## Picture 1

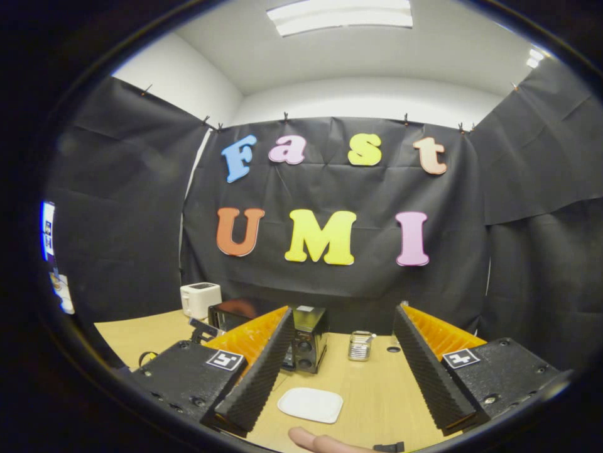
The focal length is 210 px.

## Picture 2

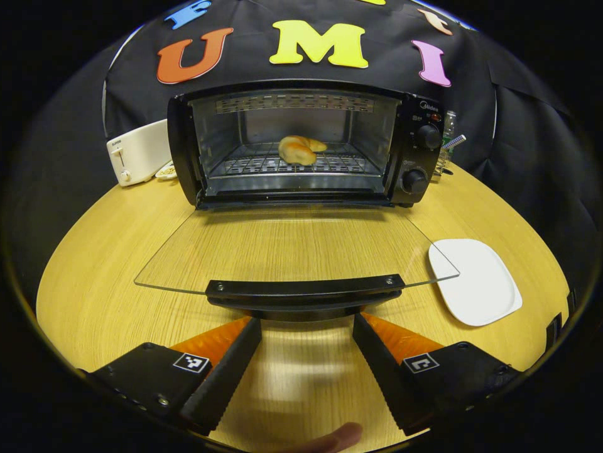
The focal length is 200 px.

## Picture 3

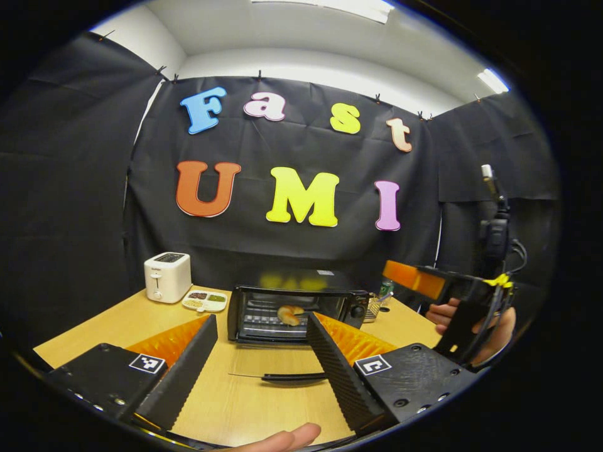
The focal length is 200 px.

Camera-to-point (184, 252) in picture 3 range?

78.6 centimetres

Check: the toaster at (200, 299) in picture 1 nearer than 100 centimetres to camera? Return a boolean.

true

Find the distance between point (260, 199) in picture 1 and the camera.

116.8 centimetres

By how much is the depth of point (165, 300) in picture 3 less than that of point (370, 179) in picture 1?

56.4 centimetres

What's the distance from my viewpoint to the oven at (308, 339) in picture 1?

43.5 centimetres

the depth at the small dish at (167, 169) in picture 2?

38.1 centimetres

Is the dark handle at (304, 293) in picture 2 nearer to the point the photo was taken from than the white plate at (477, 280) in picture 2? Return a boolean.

true

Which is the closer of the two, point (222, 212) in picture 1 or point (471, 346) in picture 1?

point (471, 346) in picture 1

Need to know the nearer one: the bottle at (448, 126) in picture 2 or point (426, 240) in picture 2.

point (426, 240) in picture 2

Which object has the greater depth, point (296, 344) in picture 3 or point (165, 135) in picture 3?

point (165, 135) in picture 3

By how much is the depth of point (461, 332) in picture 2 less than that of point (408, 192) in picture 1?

84.8 centimetres

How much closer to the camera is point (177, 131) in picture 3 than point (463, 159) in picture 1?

13.3 centimetres

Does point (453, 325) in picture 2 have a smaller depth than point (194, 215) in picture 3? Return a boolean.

true

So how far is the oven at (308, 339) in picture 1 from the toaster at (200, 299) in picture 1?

60.0 centimetres

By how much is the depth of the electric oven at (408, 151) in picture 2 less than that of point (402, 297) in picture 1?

62.6 centimetres

